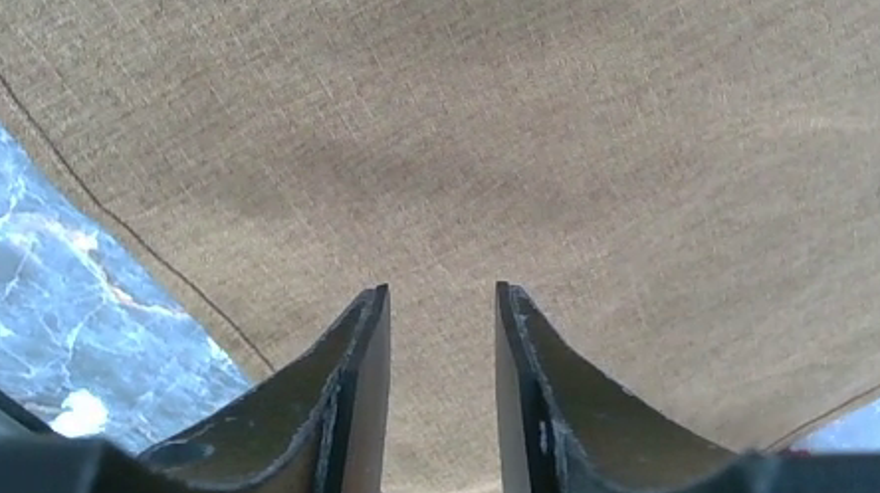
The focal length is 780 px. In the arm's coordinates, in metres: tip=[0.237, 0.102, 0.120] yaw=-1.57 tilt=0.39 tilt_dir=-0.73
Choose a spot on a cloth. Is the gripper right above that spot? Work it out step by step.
Cloth: at (664, 28)
Going straight down, the gripper lands at: (345, 71)
Error right in the image ≈ 0.109 m
Error up in the image ≈ 0.002 m
Image right, in the arm's axes = (cos(yaw), sin(yaw)) = (cos(-1.57), sin(-1.57)) = (0.001, -1.000)
Image up, in the arm's axes = (-sin(yaw), cos(yaw)) = (1.000, 0.001)
Move = error right · image right + error up · image up = 0.109 · (0.001, -1.000) + 0.002 · (1.000, 0.001) = (0.002, -0.109) m
Target = tip + move = (0.237, 0.102) + (0.002, -0.109) = (0.239, -0.007) m
Length of the move = √(0.002² + (-0.109)²) = 0.109 m
Lined up (within 0.02 m)? 0.109 ≥ 0.02, so no
